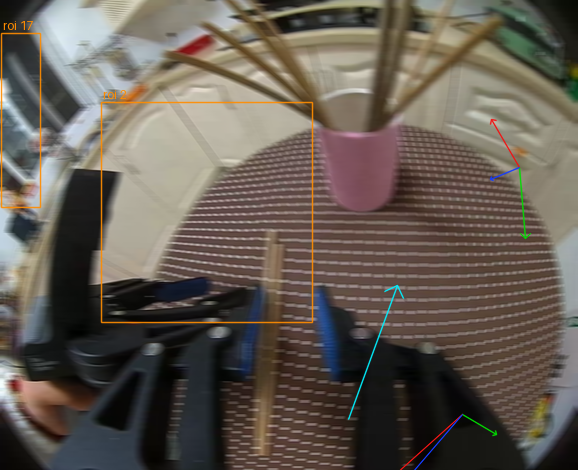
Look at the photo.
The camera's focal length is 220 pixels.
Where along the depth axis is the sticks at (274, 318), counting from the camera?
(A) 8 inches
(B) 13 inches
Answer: A
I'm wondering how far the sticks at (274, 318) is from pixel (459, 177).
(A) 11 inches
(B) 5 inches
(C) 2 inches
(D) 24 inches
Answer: A
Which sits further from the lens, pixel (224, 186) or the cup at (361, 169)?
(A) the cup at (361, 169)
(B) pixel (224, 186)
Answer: B
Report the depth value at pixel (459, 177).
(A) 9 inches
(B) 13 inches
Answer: A
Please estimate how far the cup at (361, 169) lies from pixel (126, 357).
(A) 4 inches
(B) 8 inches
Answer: B
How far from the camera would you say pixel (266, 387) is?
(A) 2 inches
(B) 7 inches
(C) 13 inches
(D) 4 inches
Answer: B
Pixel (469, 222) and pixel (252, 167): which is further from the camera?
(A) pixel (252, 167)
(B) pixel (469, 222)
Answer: A
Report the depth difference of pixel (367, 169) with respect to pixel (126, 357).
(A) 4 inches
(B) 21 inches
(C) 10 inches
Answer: A
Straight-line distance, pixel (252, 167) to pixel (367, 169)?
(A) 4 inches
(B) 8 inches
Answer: B
